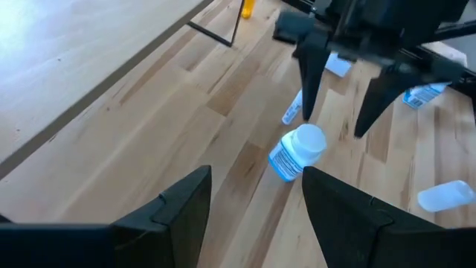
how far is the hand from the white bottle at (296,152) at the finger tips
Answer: My estimate: 19 cm.
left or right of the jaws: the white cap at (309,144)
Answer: Right, judging by the image.
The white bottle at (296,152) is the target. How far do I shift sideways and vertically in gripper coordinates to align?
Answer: It's 6 cm right and 6 cm down in the gripper's frame.
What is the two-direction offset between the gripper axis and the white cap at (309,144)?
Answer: The in-plane displacement from the gripper axis to the white cap at (309,144) amounts to 7 cm right and 5 cm down.
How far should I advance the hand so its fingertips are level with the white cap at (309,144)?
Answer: 16 cm.
